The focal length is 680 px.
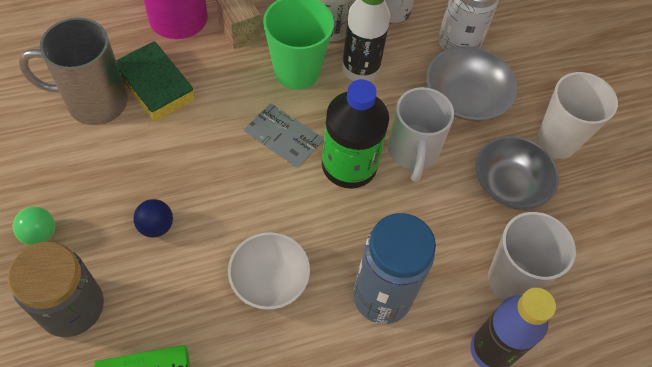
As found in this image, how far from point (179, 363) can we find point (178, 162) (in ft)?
0.82

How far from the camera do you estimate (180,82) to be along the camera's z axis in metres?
0.84

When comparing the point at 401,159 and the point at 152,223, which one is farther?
the point at 401,159

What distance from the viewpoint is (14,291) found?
2.040 feet

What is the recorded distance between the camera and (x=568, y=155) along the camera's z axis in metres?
0.84

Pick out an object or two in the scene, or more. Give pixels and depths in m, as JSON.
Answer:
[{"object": "card", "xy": [284, 135], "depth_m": 0.840}, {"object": "mug", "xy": [421, 118], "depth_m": 0.841}, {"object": "cup", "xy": [581, 104], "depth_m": 0.828}]

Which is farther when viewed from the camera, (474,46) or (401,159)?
(474,46)

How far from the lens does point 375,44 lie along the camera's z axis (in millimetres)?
825

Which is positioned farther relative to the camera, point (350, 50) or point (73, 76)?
point (350, 50)

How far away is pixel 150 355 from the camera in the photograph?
0.67 metres

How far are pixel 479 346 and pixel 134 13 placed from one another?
0.62 m

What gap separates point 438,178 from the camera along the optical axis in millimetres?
824

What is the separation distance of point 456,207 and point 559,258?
14.3 cm

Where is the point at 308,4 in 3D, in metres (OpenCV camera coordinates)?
(-0.021, -0.220, 0.832)

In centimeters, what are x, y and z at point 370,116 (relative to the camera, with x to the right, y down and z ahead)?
(4.7, -7.0, 71.2)

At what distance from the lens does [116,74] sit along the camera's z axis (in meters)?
0.80

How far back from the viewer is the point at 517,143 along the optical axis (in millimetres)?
826

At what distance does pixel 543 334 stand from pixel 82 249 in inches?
19.40
